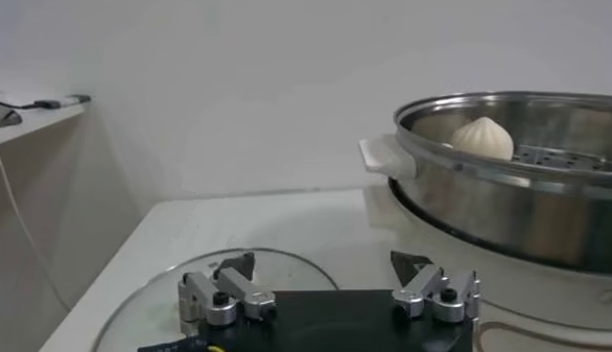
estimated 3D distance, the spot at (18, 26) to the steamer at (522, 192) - 78.1 cm
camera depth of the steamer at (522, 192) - 23.7 cm
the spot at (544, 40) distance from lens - 61.0 cm
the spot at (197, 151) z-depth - 68.3 cm
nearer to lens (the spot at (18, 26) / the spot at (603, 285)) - The spot at (603, 285)
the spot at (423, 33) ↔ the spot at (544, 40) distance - 21.6 cm
